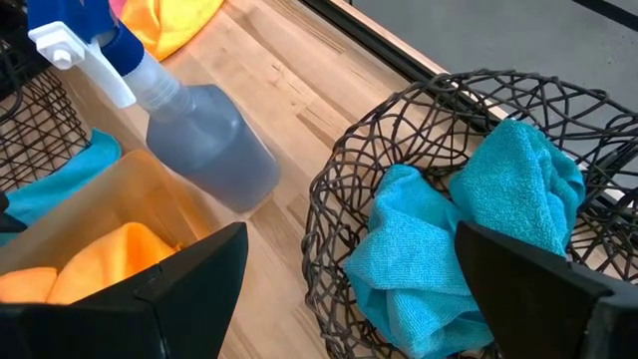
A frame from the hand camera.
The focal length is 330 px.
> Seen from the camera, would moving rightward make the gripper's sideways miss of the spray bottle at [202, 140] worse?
yes
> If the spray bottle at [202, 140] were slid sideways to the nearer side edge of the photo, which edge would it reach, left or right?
left
